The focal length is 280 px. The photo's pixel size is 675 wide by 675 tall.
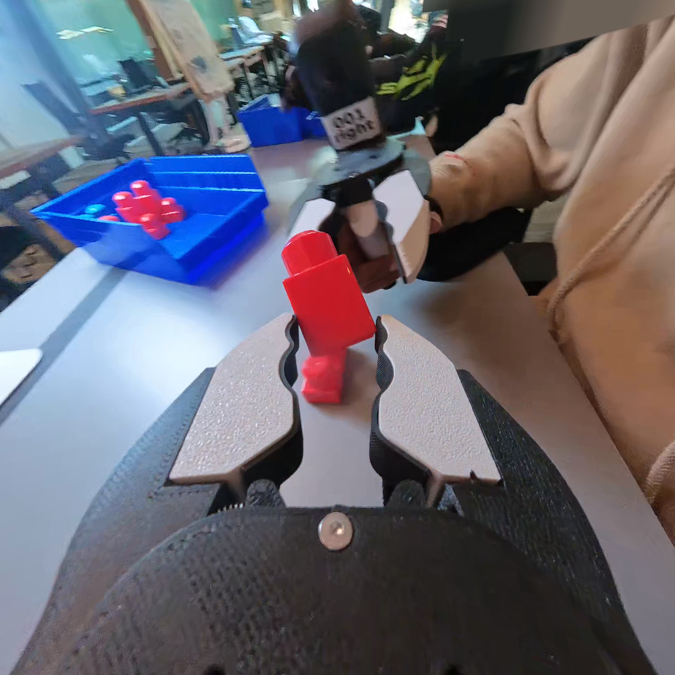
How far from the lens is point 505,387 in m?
0.235

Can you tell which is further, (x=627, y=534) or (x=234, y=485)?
(x=627, y=534)

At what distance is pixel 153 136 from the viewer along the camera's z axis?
2.664 m

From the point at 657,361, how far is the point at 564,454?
80 mm

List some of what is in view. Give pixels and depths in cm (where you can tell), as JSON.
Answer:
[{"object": "red one-stud block", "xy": [328, 292], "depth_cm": 12.6}, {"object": "red two-stud block", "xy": [323, 376], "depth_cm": 23.2}, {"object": "blue bin", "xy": [205, 233]}]

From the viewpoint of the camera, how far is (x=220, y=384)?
3.40 inches

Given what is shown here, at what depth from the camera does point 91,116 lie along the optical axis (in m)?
2.817

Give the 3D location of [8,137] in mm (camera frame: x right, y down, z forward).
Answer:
(-4312, -2617, 3709)

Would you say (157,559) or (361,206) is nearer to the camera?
(157,559)

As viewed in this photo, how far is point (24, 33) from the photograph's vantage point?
3.754 m

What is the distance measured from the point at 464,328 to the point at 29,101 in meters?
6.544

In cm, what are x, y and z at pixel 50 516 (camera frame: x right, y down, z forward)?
(-23.3, 14.5, 23.0)

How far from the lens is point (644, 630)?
14.1 cm

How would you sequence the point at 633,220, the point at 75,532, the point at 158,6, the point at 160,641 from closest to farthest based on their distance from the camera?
the point at 160,641, the point at 633,220, the point at 75,532, the point at 158,6

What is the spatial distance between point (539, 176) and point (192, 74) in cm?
98.9

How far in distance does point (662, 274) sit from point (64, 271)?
2.571 feet

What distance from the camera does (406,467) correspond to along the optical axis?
67 mm

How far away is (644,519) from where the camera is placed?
0.549 feet
